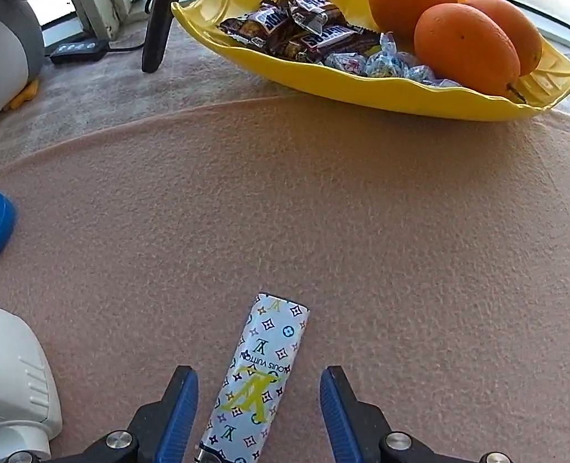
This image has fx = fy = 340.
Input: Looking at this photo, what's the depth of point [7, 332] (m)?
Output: Maybe 0.099 meters.
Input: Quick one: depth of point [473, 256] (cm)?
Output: It's roughly 15.3 centimeters from the lens.
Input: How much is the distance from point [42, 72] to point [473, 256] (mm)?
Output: Approximately 391 millimeters.
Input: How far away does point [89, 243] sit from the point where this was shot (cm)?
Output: The camera is 15.8 centimeters from point [89, 243].
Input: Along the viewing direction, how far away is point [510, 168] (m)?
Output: That's 0.183 meters.
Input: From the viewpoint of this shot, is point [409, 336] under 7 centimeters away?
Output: No.
